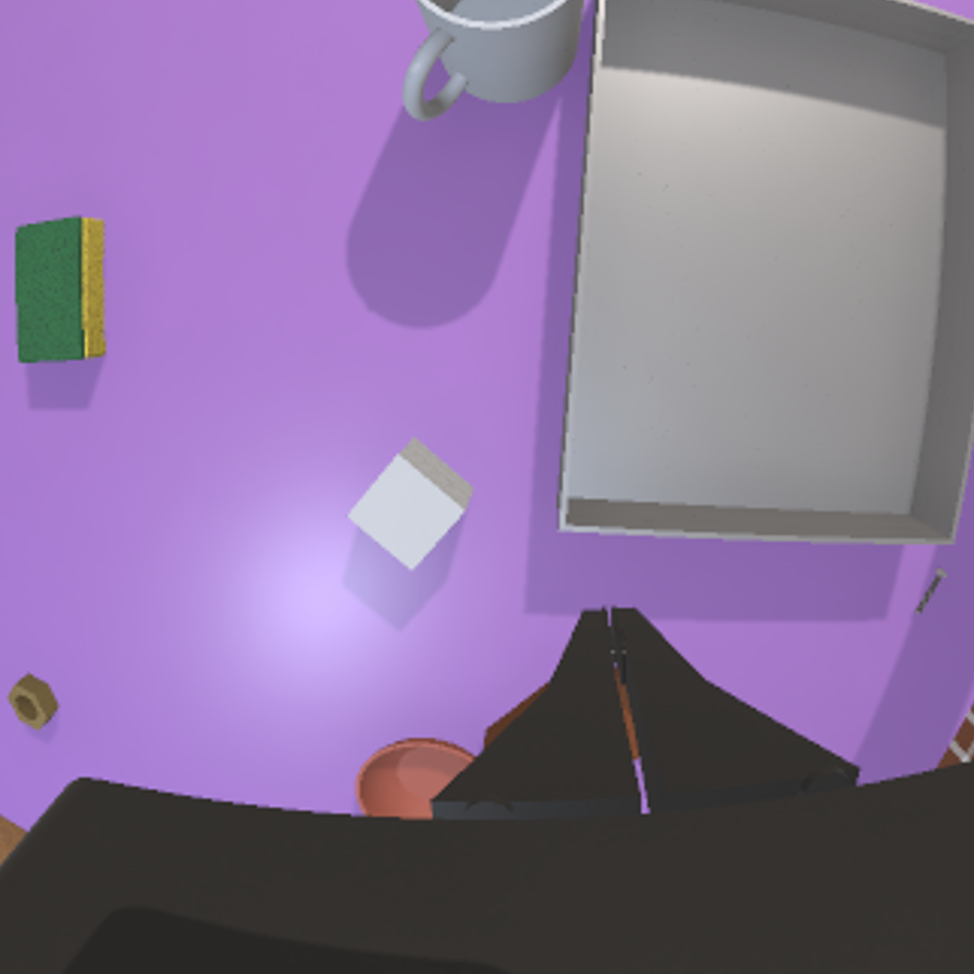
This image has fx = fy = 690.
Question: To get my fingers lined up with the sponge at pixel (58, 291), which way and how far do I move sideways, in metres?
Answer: From here, 0.316 m left.

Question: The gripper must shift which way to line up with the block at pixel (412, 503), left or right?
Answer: It's left for the block at pixel (412, 503).

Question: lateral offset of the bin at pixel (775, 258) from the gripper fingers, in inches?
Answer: Approximately 4.9 in right.

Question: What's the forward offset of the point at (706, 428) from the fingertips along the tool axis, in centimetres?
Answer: About 27.8 cm.

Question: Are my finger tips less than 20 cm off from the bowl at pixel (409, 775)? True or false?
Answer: False.

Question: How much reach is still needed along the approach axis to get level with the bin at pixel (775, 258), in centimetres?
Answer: About 27.9 cm along the axis.

